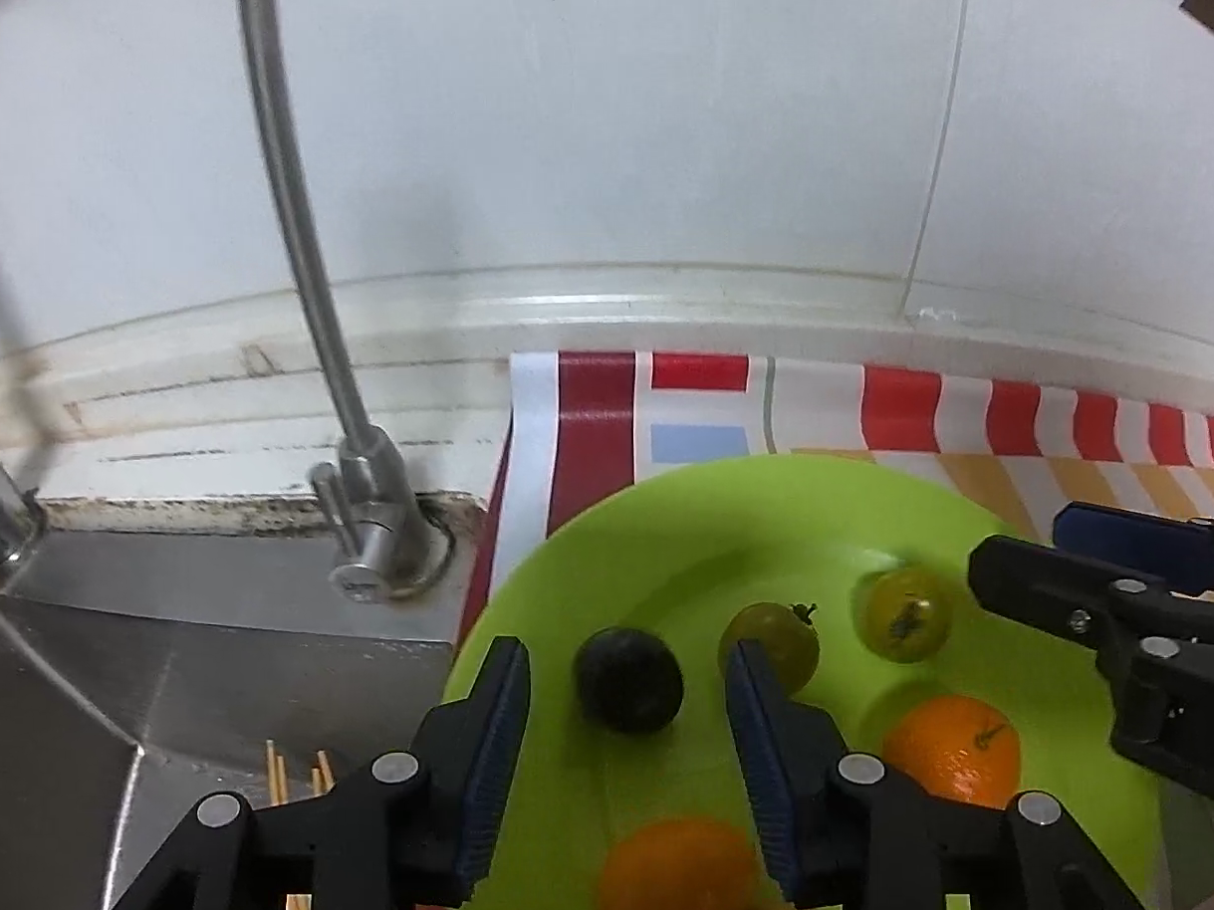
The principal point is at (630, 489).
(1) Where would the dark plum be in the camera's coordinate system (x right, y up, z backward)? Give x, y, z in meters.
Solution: (0.000, -0.047, -0.153)
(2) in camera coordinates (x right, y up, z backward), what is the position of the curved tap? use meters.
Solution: (-0.082, 0.084, -0.114)
